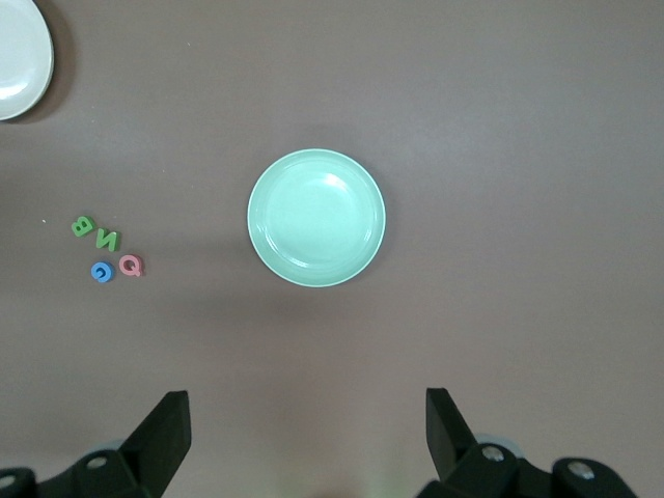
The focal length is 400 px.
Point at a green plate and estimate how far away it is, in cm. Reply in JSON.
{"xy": [316, 217], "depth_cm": 59.7}
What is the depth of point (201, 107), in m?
0.581
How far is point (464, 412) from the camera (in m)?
0.638
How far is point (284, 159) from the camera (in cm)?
56.5
